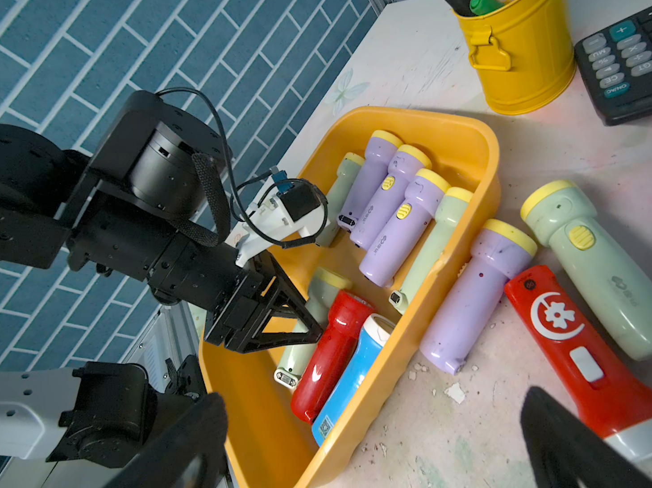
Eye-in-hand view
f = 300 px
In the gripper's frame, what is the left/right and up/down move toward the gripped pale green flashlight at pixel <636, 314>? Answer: The alignment correction needed for the gripped pale green flashlight at pixel <636, 314> in the gripper's frame is 163 mm right and 36 mm down.
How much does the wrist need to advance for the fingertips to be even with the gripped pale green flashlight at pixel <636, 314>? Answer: It's 81 mm.
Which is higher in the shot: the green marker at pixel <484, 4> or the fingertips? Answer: In the shot, the green marker at pixel <484, 4> appears higher than the fingertips.
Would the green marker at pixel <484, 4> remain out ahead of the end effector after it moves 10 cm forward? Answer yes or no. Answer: yes
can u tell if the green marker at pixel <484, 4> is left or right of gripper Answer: It's right for the green marker at pixel <484, 4>.
